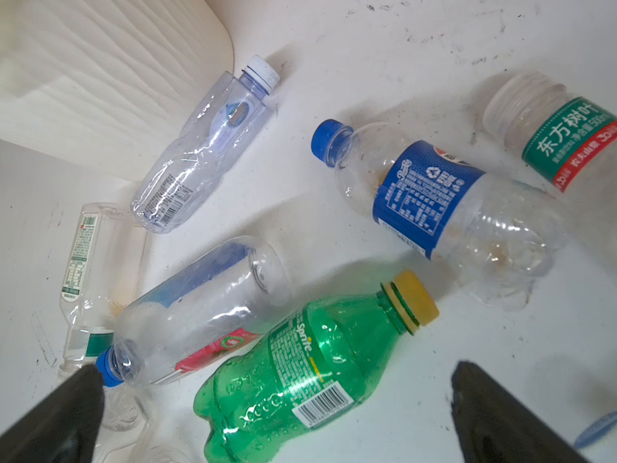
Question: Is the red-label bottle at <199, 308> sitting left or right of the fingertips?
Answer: Left.

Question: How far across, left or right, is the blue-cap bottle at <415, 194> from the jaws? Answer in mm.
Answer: Right: 78mm.

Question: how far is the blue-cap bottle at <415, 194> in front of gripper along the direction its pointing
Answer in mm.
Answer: 112mm.

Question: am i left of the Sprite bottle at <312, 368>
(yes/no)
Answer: Yes.

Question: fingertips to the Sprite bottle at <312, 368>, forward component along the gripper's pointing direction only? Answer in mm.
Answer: 72mm.

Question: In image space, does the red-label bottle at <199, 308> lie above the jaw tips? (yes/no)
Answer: Yes.

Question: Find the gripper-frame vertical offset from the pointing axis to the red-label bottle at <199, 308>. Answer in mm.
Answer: Down: 91mm.

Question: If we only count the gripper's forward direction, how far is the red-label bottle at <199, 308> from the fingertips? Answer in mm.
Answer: 119mm.

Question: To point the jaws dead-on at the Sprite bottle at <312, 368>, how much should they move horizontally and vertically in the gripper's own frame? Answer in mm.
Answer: Right: 20mm, down: 87mm.

